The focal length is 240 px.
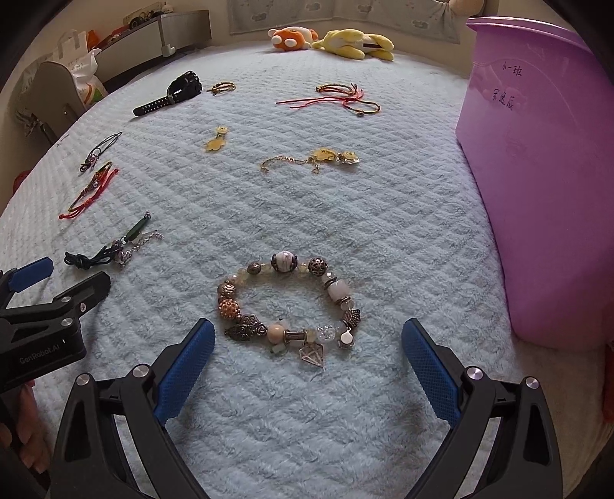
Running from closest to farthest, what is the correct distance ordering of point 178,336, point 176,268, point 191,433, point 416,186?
1. point 191,433
2. point 178,336
3. point 176,268
4. point 416,186

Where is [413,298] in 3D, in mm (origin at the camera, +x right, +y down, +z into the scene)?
(60, 21, 124)

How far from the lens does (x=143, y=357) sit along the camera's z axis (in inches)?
3.93

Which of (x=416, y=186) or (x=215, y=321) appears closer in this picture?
(x=215, y=321)

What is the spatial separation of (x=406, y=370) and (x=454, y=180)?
18.0 centimetres

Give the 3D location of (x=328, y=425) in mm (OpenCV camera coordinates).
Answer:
(9, 75, 90)

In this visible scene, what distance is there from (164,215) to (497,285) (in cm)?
24.9

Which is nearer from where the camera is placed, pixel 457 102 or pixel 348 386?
pixel 348 386

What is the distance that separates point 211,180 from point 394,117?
240 mm

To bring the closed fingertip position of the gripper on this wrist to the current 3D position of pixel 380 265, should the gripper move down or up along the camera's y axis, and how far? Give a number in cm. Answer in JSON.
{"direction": "up", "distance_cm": 3.5}

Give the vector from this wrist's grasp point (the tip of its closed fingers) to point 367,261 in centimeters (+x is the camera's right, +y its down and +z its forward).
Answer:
(3.3, -3.7, 0.8)

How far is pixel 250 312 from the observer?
120 mm

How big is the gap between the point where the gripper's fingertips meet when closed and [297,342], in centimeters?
1.8

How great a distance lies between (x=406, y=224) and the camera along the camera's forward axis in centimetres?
15.4

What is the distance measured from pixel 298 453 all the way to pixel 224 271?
106mm

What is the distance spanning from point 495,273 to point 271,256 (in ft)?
0.519

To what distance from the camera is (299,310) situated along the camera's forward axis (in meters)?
0.121

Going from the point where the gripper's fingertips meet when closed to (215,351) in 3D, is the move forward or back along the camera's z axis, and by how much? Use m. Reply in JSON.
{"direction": "back", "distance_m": 0.022}

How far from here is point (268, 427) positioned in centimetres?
8.9

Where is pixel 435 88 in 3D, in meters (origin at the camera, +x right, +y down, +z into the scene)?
(0.314, -0.431, 0.401)

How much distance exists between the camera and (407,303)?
0.123 meters

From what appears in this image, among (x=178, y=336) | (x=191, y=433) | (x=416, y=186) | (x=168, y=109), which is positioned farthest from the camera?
(x=168, y=109)

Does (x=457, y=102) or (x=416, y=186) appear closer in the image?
(x=416, y=186)

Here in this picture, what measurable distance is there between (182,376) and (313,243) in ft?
0.336

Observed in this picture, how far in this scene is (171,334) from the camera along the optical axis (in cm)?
10.9

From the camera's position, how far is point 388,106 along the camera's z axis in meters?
0.274

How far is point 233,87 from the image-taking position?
1.013 feet
